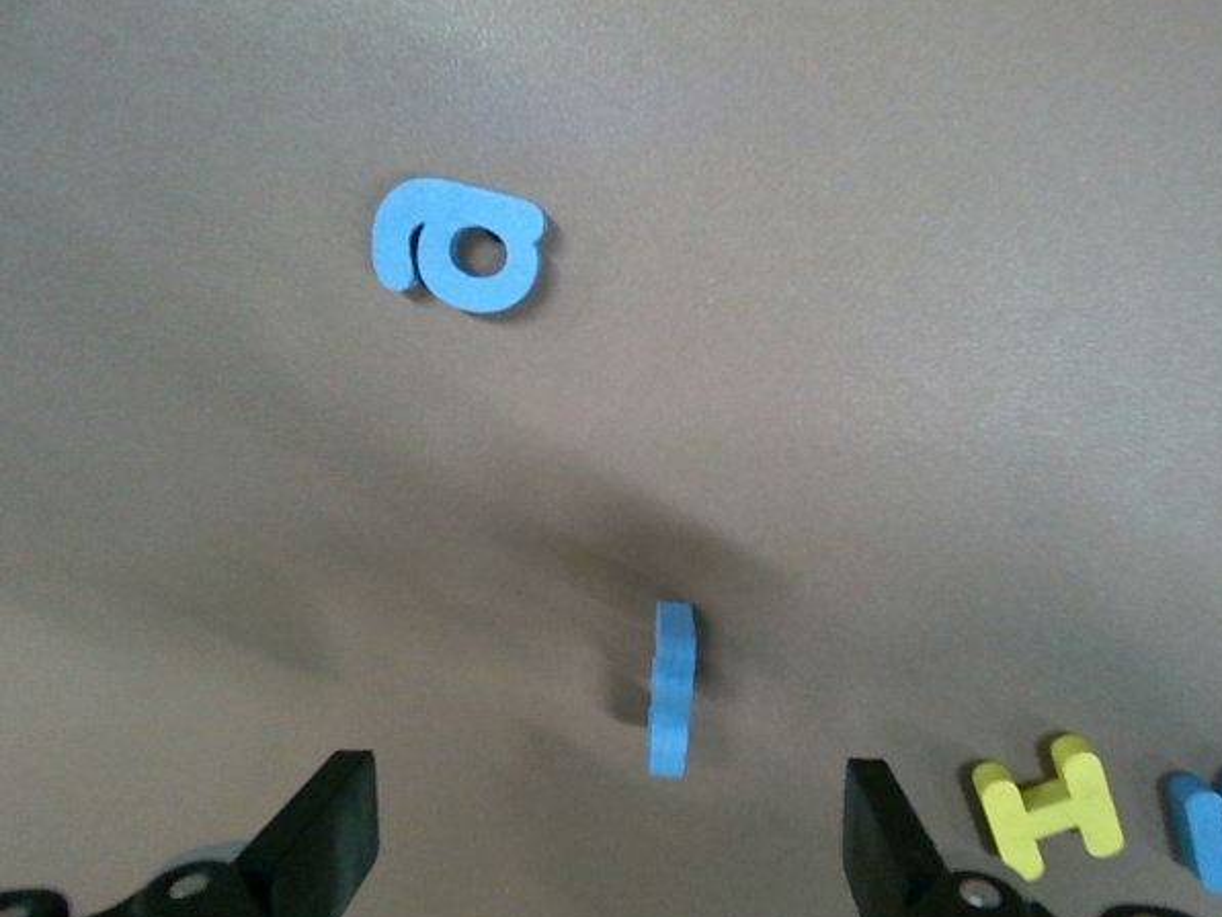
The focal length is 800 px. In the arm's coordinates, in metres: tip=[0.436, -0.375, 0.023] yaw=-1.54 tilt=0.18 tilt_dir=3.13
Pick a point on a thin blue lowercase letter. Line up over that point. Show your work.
Thin blue lowercase letter: pixel (675, 690)
Where the gripper would land: (621, 713)
Gap right in the image ≈ 0.014 m
Gap up in the image ≈ 0.019 m
Image right, in the arm's axes = (cos(yaw), sin(yaw)) = (cos(-1.54), sin(-1.54)) = (0.031, -1.000)
Image up, in the arm's axes = (-sin(yaw), cos(yaw)) = (1.000, 0.031)
Move = gap right × image right + gap up × image up = 0.014 × (0.031, -1.000) + 0.019 × (1.000, 0.031) = (0.019, -0.013) m
Target = tip + move = (0.436, -0.375) + (0.019, -0.013) = (0.455, -0.388) m
Distance to move = √(0.019² + (-0.013)²) = 0.023 m
Lined up before the move (within 0.02 m)? 0.023 ≥ 0.02, so no
